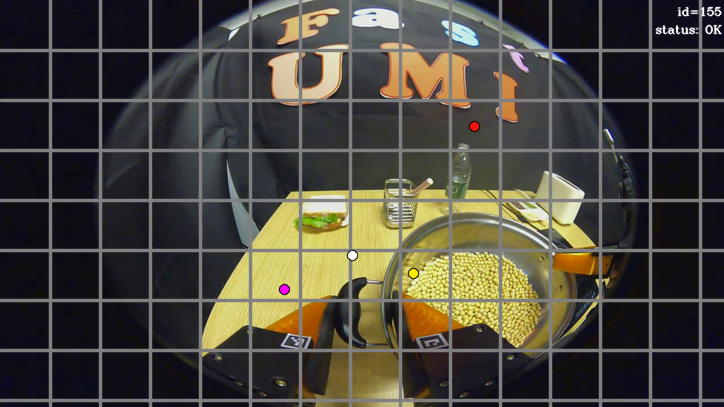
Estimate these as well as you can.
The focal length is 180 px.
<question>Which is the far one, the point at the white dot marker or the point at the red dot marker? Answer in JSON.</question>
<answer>{"value": "point at the red dot marker"}</answer>
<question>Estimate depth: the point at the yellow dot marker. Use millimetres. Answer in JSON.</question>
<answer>{"value_mm": 214}</answer>
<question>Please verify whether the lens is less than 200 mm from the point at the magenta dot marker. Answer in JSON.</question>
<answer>{"value": false}</answer>
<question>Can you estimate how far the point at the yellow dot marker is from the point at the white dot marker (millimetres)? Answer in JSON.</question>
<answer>{"value_mm": 178}</answer>
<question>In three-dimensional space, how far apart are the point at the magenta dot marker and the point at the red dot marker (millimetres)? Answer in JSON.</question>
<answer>{"value_mm": 885}</answer>
